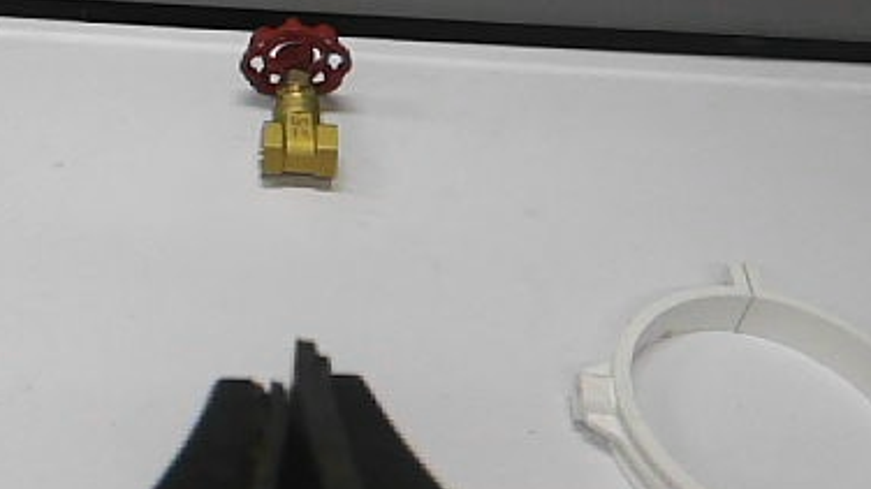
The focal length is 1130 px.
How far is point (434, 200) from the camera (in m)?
0.510
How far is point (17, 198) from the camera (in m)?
0.487
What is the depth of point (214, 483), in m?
0.098
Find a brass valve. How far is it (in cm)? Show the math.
Position in the image: (295, 61)
Opposite edges: (288, 174), (299, 21)
Apparent size = √((299 − 288)² + (174 − 21)²) = 153 px
Actual size ≈ 7.3 cm
Depth = focal length × actual size / apparent size = 1130 × 7.3 / 153 = 53.9 cm
